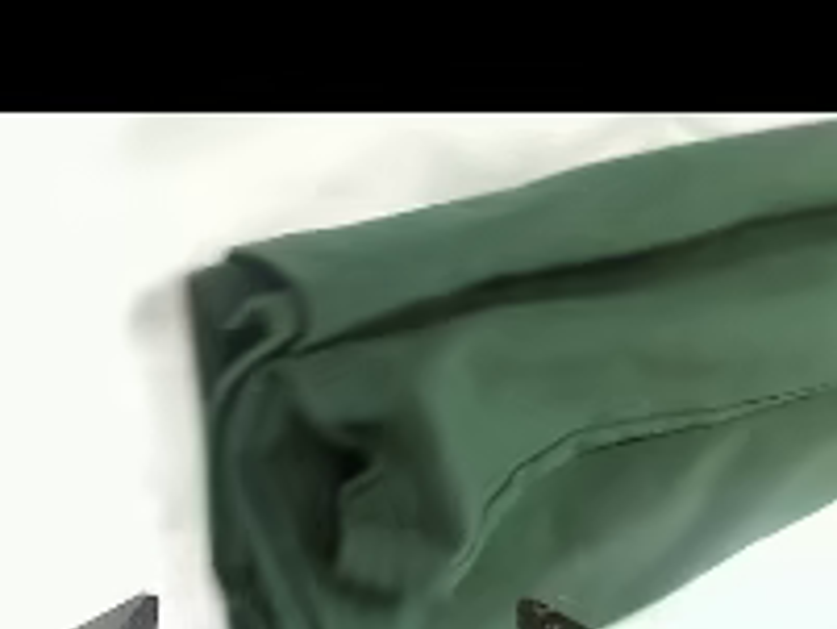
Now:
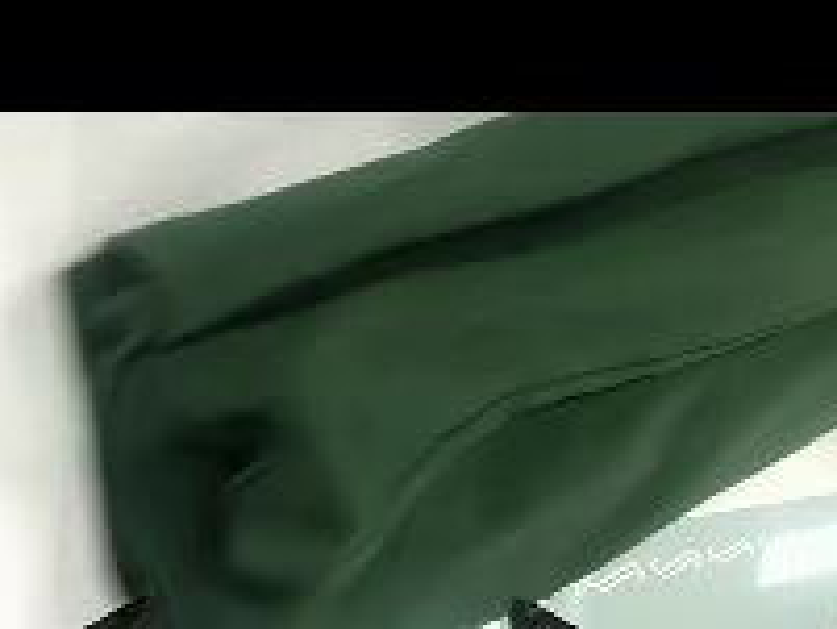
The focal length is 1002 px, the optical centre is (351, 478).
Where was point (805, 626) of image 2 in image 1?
out of view
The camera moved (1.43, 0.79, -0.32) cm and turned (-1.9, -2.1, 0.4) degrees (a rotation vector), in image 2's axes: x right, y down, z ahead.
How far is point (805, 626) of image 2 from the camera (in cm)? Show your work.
Same point in image 1: out of view, so can't triangulate
Estimated depth: about 45.7 cm
